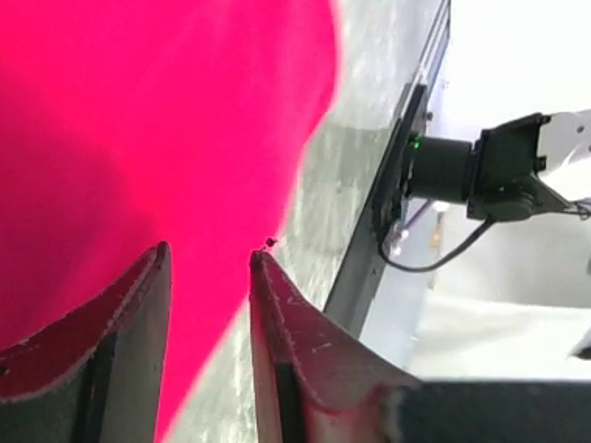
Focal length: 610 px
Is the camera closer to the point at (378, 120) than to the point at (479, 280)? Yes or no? Yes
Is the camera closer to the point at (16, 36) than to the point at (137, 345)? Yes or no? No
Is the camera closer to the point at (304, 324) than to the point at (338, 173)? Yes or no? Yes
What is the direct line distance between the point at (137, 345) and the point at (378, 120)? 44.2 cm
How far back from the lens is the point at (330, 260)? 45.2 cm
